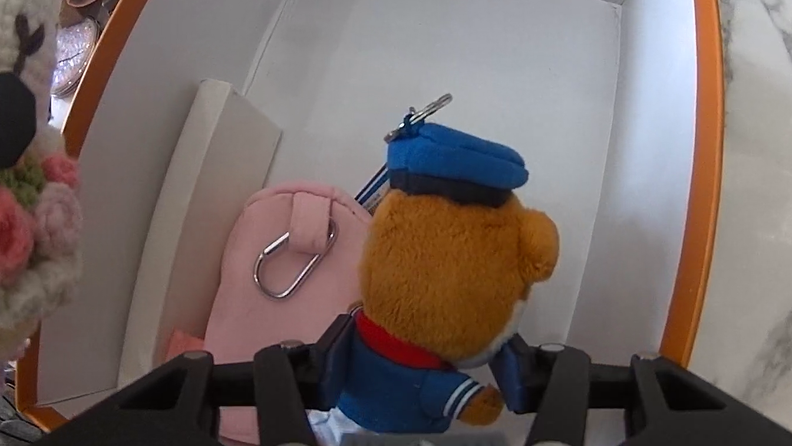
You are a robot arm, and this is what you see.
Suppose the blue cap located at (x=432, y=156) leans over sideways onto the pink pouch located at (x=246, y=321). Which side of the blue cap located at (x=432, y=156) should be propped, left or right, camera's view? Return JSON.

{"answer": "left"}

If paper is unrolled rightward across the image from beyond both, which of the blue cap located at (x=432, y=156) or the pink pouch vanishes under it second? Return JSON.

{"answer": "the blue cap"}

If someone said the pink pouch is nearer the camera than the blue cap located at (x=432, y=156), would they be right or wrong? Return JSON.

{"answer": "wrong"}

